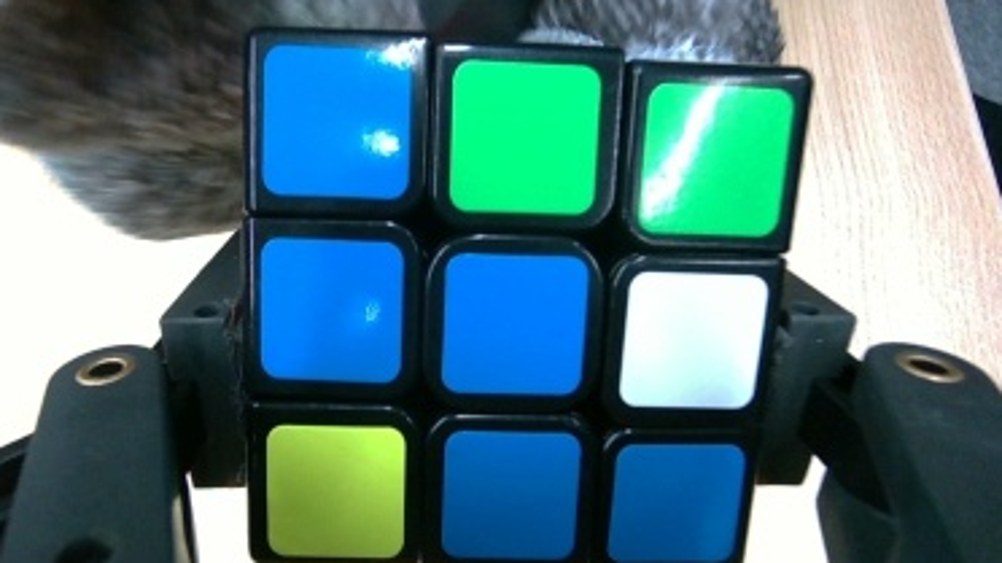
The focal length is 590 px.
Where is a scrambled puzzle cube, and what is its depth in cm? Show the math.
Location: (518, 224)
Edge pixels: (247, 294), (777, 311)
Size in the image = √((777 − 247)² + (311 − 294)²) = 530 px
Actual size ≈ 6.1 cm
Depth = focal length × actual size ÷ size in the image = 590 × 6.1 ÷ 530 = 6.8 cm
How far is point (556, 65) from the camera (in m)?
0.06
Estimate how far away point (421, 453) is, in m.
0.07
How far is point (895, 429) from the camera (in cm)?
5.7
